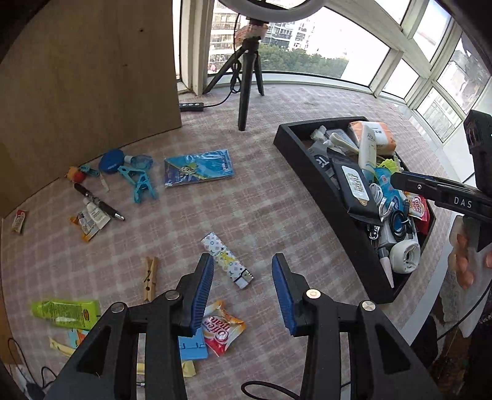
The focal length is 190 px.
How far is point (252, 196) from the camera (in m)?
0.288
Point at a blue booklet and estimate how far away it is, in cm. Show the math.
Position in the image: (198, 167)
Edges: (164, 173), (231, 162)
Span in pixels = √((231 − 164)² + (173 − 162)²) = 68 px
Physical span ≈ 11.0 cm
Depth = focal length × physical span / span in pixels = 190 × 11.0 / 68 = 30.7 cm
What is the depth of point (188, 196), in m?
0.272
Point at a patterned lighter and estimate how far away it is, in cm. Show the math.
Position in the image: (228, 260)
Edges: (204, 236), (248, 284)
Span in pixels = √((248 − 204)² + (284 − 236)²) = 65 px
Physical span ≈ 8.3 cm
Depth = focal length × physical span / span in pixels = 190 × 8.3 / 65 = 24.3 cm
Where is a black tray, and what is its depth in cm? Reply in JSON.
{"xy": [307, 172], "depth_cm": 29.6}
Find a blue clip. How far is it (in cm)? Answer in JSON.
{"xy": [140, 184], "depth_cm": 25.3}
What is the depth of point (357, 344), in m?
0.049
